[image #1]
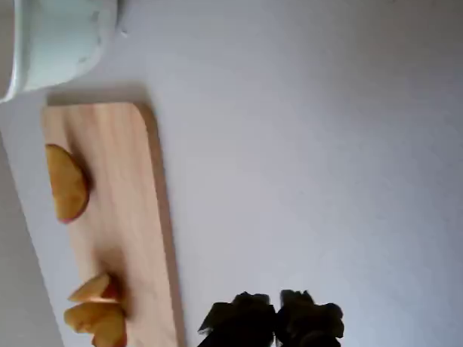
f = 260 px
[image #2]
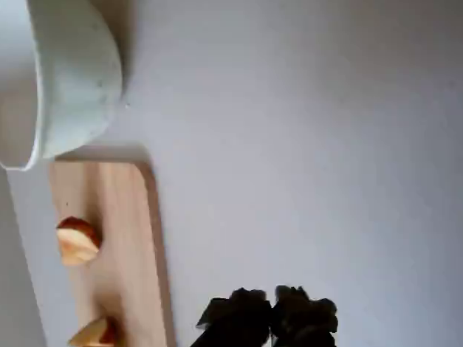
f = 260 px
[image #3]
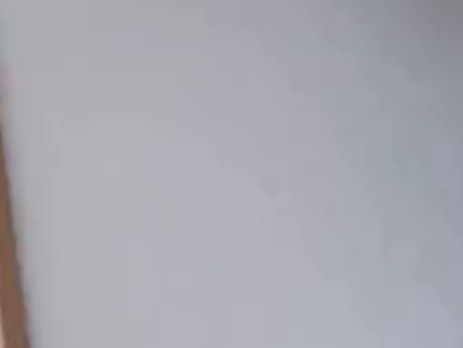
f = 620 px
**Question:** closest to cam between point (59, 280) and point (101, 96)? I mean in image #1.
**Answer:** Point (101, 96).

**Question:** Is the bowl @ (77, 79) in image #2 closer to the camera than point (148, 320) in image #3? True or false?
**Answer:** True.

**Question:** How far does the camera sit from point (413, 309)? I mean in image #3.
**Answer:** 12.7 cm.

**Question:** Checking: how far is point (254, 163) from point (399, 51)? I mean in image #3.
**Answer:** 3.4 cm.

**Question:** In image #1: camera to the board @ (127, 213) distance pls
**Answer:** 19.6 cm.

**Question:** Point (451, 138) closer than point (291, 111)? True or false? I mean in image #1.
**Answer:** True.

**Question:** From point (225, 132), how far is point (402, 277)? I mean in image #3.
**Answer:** 4.5 cm.

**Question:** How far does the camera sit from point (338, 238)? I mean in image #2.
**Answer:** 12.1 cm.

